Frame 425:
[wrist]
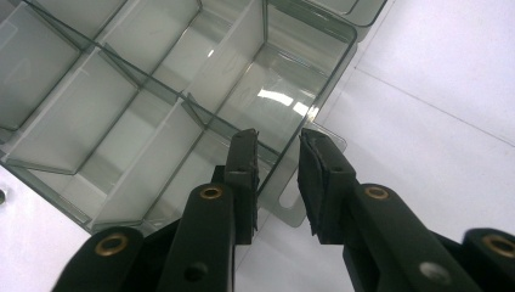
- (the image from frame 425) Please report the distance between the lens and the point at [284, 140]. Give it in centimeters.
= 14.5
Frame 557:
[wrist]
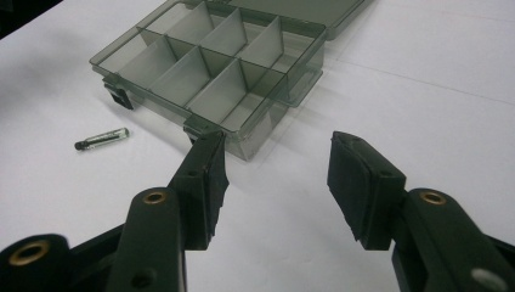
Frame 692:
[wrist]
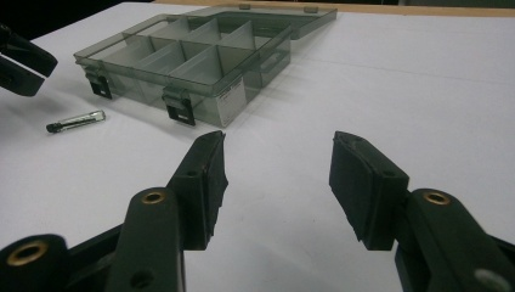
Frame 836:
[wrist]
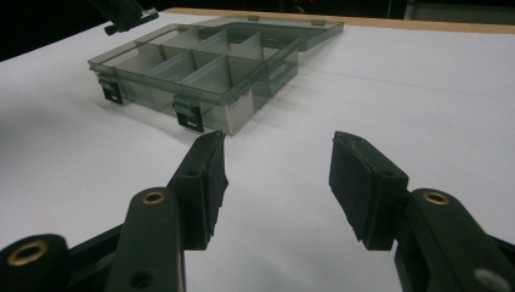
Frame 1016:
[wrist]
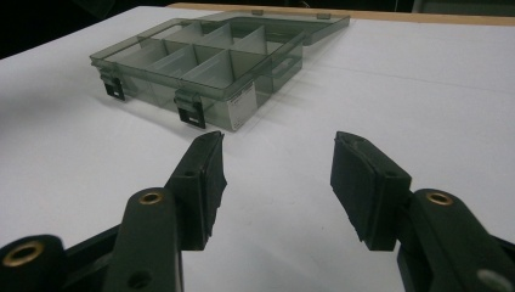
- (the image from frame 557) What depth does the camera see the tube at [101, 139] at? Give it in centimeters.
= 24.6
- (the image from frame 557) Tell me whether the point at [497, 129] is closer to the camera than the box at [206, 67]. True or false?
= true
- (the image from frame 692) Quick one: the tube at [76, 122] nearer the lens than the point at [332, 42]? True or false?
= true
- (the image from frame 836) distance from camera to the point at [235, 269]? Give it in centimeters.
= 13.9
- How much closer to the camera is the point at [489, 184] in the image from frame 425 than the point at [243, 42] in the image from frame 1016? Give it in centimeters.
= 12.9
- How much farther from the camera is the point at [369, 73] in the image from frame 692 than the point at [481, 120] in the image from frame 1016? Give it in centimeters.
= 5.7
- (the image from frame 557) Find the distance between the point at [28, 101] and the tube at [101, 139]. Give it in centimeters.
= 15.0
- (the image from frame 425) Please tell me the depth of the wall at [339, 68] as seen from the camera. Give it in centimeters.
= 11.0
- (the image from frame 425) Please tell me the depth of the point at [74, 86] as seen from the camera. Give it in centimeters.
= 11.8
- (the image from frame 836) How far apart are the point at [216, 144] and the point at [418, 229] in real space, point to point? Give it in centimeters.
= 6.5
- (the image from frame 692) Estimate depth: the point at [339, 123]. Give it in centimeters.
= 20.9
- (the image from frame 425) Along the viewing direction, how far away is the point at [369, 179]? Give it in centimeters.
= 13.9
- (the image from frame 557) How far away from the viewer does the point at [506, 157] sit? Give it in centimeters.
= 17.7
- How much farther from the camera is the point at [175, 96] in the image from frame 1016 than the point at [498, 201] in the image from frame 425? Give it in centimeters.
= 8.3
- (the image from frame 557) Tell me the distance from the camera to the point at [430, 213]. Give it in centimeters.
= 6.3
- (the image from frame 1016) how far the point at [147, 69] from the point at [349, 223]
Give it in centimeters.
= 20.8
